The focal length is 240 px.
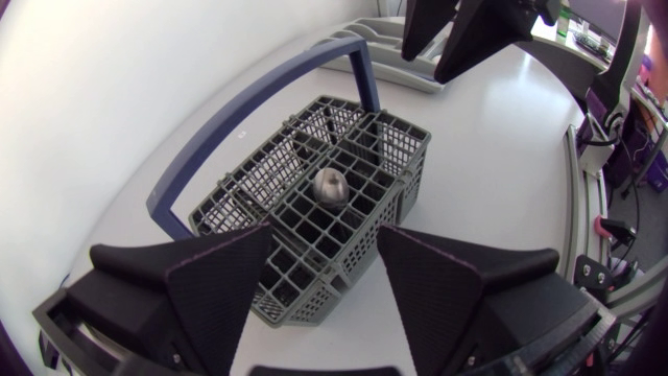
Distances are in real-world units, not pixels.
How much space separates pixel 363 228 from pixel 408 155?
95 millimetres

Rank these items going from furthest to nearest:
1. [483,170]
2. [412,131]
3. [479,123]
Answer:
[479,123] > [483,170] > [412,131]

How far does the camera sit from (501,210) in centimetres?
25.6

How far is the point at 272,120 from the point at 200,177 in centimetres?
18.9

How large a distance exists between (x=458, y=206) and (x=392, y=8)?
4.386ft

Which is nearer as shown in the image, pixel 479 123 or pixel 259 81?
pixel 259 81

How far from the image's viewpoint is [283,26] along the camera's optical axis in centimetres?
75.1

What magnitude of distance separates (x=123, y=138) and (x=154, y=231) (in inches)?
12.08

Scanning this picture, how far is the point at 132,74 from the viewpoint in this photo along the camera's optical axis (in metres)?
0.421

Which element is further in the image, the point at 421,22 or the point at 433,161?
the point at 433,161

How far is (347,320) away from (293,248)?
0.128 meters

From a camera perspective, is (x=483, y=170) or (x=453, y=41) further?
(x=483, y=170)

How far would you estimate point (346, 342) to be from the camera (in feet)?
0.690

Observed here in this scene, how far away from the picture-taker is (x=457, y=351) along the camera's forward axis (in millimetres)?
43

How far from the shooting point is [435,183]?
0.309 metres

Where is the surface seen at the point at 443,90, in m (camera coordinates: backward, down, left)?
(-0.431, -0.168, -0.249)

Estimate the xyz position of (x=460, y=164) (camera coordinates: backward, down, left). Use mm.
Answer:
(-316, -9, -207)

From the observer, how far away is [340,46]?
0.534 feet

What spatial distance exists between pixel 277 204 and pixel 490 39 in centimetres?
20.7

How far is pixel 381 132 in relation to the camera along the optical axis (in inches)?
9.03

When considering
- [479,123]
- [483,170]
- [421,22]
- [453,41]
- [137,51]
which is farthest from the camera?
[137,51]

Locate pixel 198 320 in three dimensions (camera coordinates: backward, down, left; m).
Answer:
(-0.044, 0.037, 0.031)

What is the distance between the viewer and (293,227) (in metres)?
0.186
